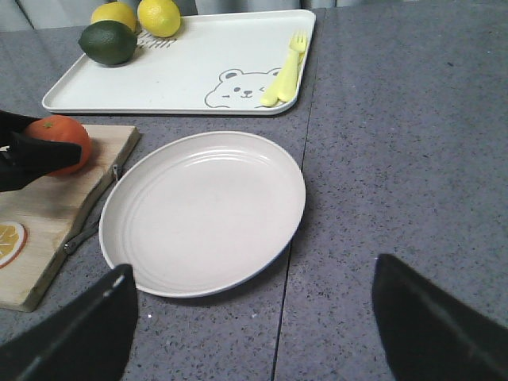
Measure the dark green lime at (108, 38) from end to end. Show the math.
Actual size: about 6.6 cm
Opposite edges: (100, 63), (114, 21)
Size in pixels = sqrt((114 - 100)^2 + (63 - 21)^2) = 44 px
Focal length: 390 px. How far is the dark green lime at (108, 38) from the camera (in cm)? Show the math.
Distance = focal length * actual size / size in pixels = 390 * 6.6 / 44 = 58.5 cm
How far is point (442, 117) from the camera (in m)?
0.434
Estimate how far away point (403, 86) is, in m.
0.484
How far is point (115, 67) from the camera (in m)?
0.634
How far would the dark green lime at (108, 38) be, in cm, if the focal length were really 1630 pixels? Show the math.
Distance = focal length * actual size / size in pixels = 1630 * 6.6 / 44 = 244.5 cm
